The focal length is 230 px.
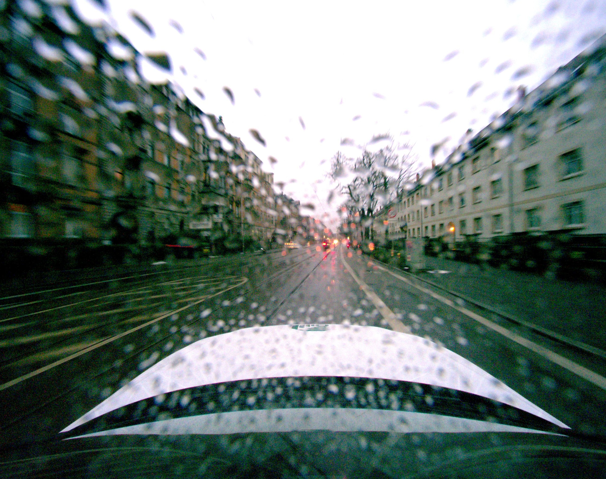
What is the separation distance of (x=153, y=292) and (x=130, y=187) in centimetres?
1908

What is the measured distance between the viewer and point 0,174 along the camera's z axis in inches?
496

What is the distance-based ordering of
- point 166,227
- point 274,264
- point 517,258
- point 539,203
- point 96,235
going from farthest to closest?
point 274,264
point 166,227
point 96,235
point 539,203
point 517,258

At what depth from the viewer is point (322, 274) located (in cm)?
987

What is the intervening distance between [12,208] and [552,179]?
34.4m

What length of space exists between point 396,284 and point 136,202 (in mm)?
22120

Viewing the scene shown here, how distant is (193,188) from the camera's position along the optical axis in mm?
29132

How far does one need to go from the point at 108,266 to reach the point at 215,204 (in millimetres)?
17587

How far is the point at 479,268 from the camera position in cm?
1052

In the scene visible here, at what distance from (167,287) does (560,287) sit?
1206 cm

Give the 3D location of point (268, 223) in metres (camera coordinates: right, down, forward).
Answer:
(-10.07, -3.84, 59.78)

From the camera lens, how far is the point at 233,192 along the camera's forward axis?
1573 inches

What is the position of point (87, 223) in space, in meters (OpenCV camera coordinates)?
(-16.35, -1.08, 16.88)

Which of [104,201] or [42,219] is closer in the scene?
[42,219]

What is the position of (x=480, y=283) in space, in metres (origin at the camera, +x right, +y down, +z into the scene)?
(5.54, 1.44, 7.27)

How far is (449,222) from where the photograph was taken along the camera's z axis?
2824 centimetres

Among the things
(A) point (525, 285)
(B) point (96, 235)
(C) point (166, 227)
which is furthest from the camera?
(C) point (166, 227)

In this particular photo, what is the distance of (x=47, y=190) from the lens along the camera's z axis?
538 inches

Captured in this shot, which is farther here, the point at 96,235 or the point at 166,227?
the point at 166,227

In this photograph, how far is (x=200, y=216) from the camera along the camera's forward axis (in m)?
22.7

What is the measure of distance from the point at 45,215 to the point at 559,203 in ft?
106

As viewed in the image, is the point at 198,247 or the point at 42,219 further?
the point at 198,247

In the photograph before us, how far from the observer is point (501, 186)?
63.5ft
